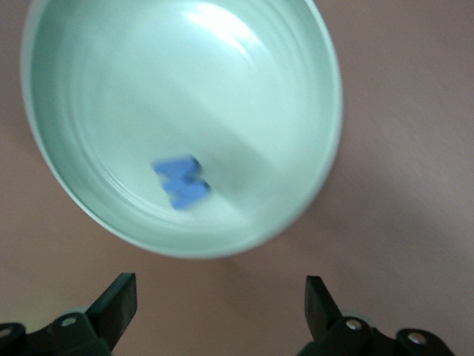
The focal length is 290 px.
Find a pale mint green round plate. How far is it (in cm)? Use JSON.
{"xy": [326, 147], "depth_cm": 17.0}
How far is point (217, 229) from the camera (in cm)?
21.3
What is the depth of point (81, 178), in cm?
21.2
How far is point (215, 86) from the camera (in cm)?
18.9
